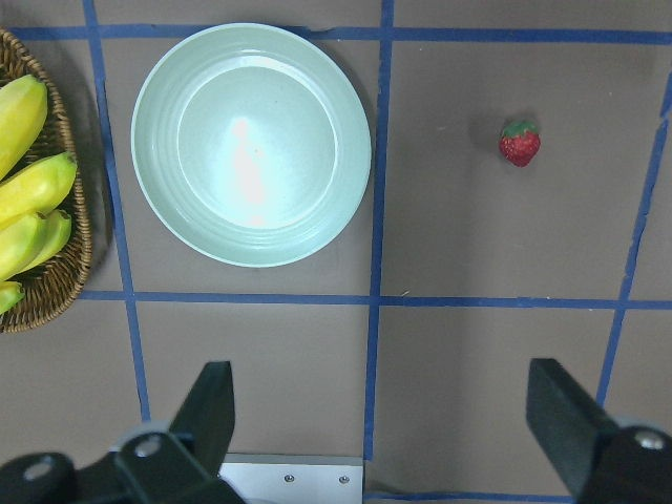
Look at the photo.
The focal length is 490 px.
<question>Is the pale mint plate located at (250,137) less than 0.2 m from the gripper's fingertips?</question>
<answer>No</answer>
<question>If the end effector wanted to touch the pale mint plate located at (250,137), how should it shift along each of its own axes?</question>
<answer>Left 0.098 m, up 0.079 m and forward 0.280 m</answer>
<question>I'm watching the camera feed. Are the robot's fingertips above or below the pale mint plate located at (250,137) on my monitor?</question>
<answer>Below</answer>
